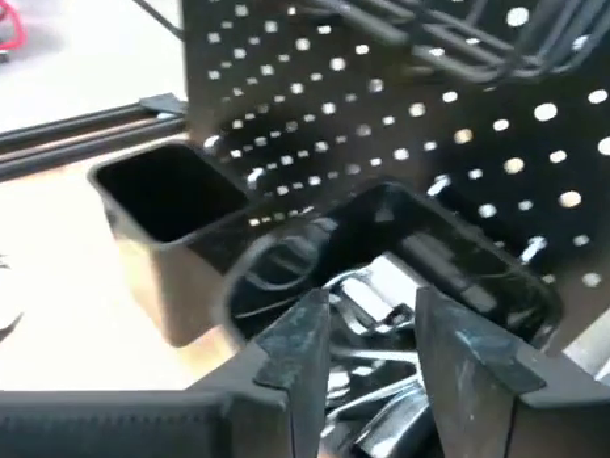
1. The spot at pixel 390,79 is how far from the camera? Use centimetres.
19.6
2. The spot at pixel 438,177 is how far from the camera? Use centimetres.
20.0
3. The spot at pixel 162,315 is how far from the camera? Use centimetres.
32.5
